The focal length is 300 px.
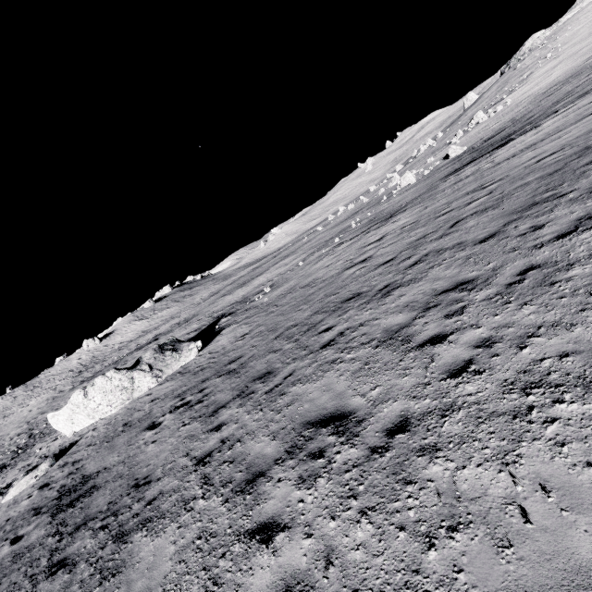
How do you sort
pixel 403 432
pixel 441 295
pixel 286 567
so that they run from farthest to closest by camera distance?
pixel 441 295 → pixel 403 432 → pixel 286 567

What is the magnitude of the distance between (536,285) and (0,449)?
4538 centimetres

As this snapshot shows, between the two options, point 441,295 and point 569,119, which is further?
point 569,119

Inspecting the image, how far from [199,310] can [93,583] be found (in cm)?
4346

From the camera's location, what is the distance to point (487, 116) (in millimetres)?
42562

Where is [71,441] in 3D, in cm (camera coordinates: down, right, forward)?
(802, -1235, 1630)

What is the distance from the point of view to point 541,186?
359 inches

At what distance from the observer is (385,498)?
11.5 ft

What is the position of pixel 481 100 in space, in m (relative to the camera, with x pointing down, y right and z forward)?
(-38.00, 36.03, 57.50)

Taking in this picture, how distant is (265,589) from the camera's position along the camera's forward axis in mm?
3402

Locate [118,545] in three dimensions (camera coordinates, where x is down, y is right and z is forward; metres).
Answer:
(4.92, -3.50, 5.84)

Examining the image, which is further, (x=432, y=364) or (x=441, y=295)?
(x=441, y=295)

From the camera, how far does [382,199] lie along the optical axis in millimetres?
38656

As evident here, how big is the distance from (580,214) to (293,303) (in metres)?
11.5

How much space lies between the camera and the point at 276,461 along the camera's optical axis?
206 inches

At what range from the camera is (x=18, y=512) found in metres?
10.9

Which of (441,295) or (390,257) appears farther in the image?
(390,257)

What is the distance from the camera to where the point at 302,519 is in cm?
391

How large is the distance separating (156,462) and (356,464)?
260 inches

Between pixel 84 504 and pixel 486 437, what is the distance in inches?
417

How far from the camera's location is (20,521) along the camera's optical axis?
10.0 m

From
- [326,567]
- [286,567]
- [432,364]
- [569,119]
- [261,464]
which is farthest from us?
[569,119]

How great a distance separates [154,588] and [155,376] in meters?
15.0
